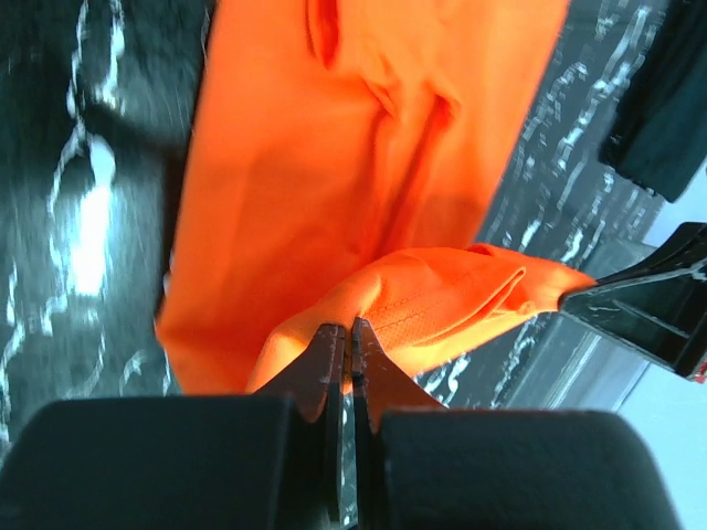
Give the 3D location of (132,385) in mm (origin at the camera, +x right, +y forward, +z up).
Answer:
(-115, 220, -60)

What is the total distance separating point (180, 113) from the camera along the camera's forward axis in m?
0.174

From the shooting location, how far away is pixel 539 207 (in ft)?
1.332

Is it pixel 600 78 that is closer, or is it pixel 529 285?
pixel 529 285

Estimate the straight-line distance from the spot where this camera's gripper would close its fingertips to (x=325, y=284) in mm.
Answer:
113

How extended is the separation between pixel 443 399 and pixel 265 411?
18.80 inches

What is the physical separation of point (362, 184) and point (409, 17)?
88 mm

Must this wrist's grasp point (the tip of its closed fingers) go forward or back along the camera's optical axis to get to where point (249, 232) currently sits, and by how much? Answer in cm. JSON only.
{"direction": "forward", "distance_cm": 6.5}

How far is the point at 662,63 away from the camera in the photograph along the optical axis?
1.356 ft

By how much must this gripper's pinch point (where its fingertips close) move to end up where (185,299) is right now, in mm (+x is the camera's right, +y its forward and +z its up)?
(-81, 60, 4)

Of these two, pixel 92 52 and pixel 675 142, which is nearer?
pixel 92 52

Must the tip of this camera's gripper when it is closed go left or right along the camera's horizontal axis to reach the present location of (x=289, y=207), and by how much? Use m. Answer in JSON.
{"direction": "left", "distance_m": 0.032}

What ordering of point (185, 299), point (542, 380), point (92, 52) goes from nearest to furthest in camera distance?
point (92, 52)
point (185, 299)
point (542, 380)

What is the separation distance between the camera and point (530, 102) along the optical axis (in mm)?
318

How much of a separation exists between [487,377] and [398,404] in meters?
0.494

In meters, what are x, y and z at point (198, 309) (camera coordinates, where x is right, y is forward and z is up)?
(-0.079, 0.216, -0.020)

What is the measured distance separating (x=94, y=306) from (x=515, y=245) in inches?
13.85

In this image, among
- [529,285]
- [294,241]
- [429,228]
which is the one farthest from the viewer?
[429,228]

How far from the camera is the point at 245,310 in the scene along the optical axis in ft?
0.771

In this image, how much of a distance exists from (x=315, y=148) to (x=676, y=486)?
0.838 m

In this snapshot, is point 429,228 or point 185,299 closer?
point 185,299

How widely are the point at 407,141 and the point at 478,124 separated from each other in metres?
0.061

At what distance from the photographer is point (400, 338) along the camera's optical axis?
0.546ft

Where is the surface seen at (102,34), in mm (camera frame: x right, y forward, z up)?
(-87, 147, 81)

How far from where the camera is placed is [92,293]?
0.185m

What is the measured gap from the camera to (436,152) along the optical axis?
0.870ft

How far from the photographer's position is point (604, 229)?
1.783 ft
